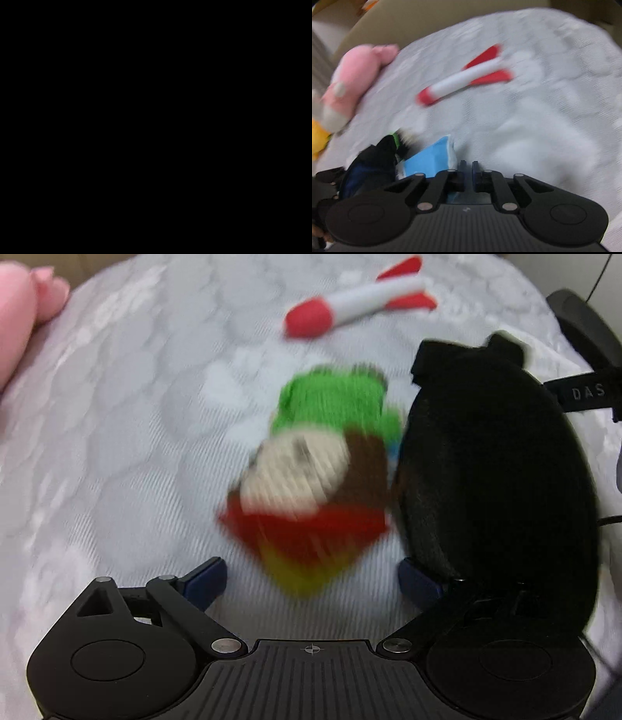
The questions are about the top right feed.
the point at (521,193) z distance from camera (millimeters): 72
camera-nearest of the beige headboard located at (428,19) and the point at (582,97): point at (582,97)
the point at (401,29) depth estimate (millimeters): 543
